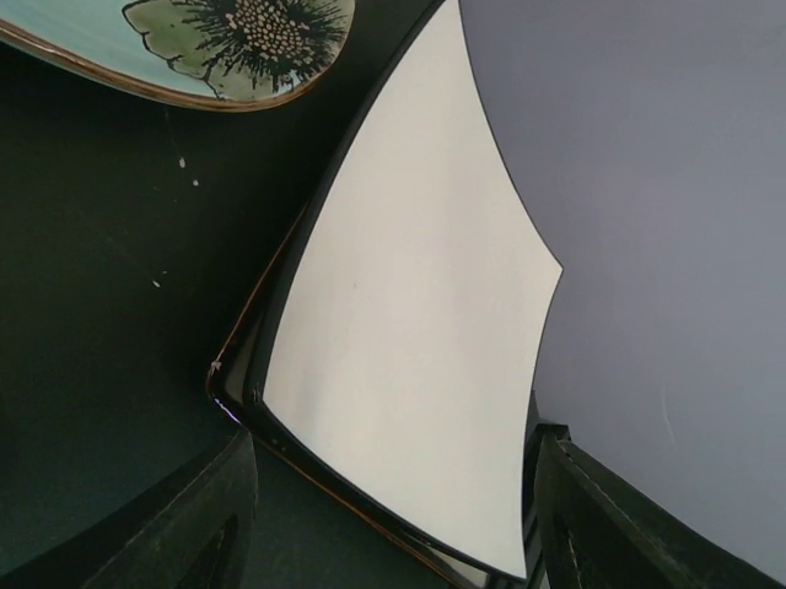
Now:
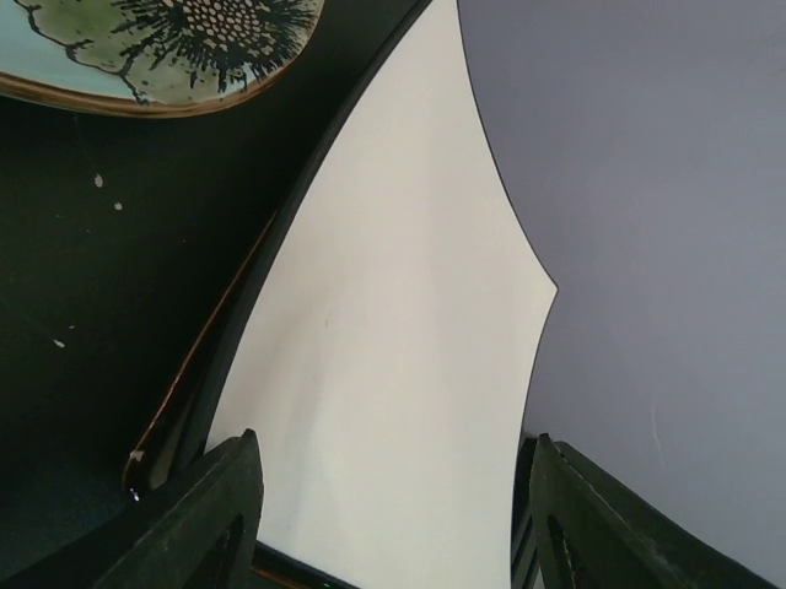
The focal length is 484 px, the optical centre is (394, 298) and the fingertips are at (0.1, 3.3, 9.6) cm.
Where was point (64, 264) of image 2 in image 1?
[159, 224]
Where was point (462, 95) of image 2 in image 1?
[469, 97]
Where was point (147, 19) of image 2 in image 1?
[219, 38]
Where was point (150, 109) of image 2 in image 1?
[226, 105]
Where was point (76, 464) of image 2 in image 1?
[169, 375]
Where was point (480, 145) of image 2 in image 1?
[487, 141]
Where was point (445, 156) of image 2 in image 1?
[455, 147]
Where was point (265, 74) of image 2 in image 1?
[307, 78]
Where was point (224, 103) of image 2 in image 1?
[276, 101]
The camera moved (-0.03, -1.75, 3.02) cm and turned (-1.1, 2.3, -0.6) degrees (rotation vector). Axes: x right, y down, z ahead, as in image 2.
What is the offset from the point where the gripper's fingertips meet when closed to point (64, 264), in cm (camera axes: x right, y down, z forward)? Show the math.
In image 1: (159, 224)
Lens distortion: small
Without the rotation = (159, 224) rotated by (1.1, -2.3, 0.6) degrees = (135, 210)
Disparity in x = 135 - 64 = 71 px
Pixels from centre = 135 - 394 = -259 px
Depth = (focal length * move right - pixels from centre * move ahead) / disparity = (484 * (-0.03) - (-259) * 3.02) / 71 = (-14.52 - (-782.18)) / 71 = 767.66 / 71 = 10.8 cm
Right of the camera = (x - centre x) * depth / focal length = (64 - 394) * 10.8 / 484 = -7.4 cm
Down from the camera = (y - centre y) * depth / focal length = (264 - 298) * 10.8 / 484 = -0.8 cm
From the fingertips = (right, down, depth) - fingertips = (-7.4, -0.8, 10.8) - (0.1, 3.3, 9.6) = (-7.5, -4.1, 1.2) cm
Would closing now pinch that exact spot? no
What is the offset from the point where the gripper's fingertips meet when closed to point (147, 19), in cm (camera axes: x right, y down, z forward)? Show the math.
In image 1: (219, 38)
Lens distortion: small
Without the rotation = (219, 38) rotated by (1.1, -2.3, 0.6) degrees = (198, 20)
Disparity in x = 198 - 147 = 51 px
Pixels from centre = 198 - 394 = -196 px
Depth = (focal length * move right - pixels from centre * move ahead) / disparity = (484 * (-0.03) - (-196) * 3.02) / 51 = (-14.52 - (-591.92)) / 51 = 577.4 / 51 = 11.3 cm
Right of the camera = (x - centre x) * depth / focal length = (147 - 394) * 11.3 / 484 = -5.8 cm
Down from the camera = (y - centre y) * depth / focal length = (19 - 298) * 11.3 / 484 = -6.5 cm
From the fingertips = (right, down, depth) - fingertips = (-5.8, -6.5, 11.3) - (0.1, 3.3, 9.6) = (-5.9, -9.8, 1.7) cm
Would closing now pinch that exact spot? no
